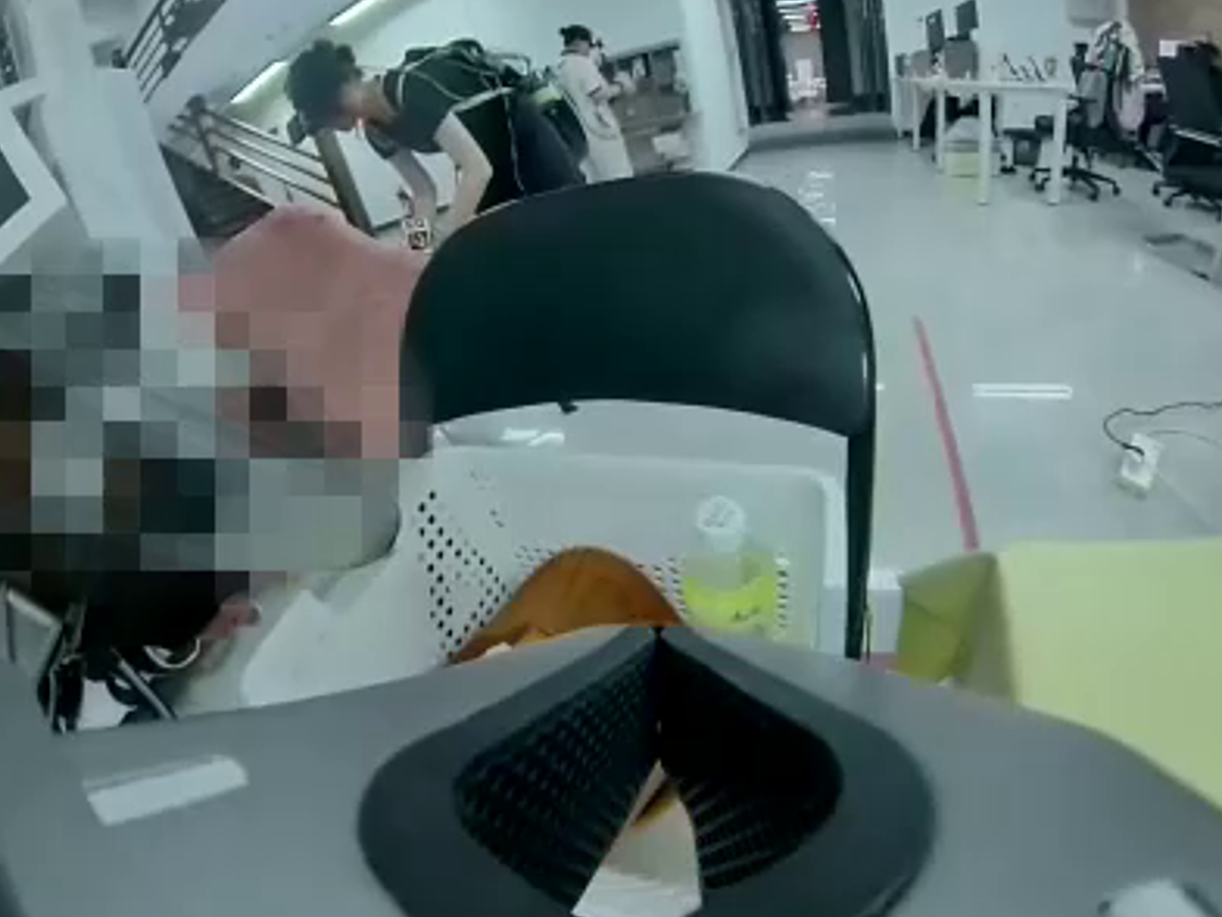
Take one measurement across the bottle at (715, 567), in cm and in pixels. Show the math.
True span ≈ 5.6 cm
Endpoints: (684, 567), (774, 567)
Apparent span = 774 - 684 = 90 px
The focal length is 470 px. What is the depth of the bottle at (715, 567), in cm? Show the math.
Distance = focal length · true span / apparent span = 470 · 5.6 / 90 = 29.2 cm
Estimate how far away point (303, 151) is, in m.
3.430
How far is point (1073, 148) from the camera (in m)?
2.505
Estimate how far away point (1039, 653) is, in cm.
30.2
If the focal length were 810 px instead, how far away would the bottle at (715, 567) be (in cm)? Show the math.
Distance = focal length · true span / apparent span = 810 · 5.6 / 90 = 50.4 cm
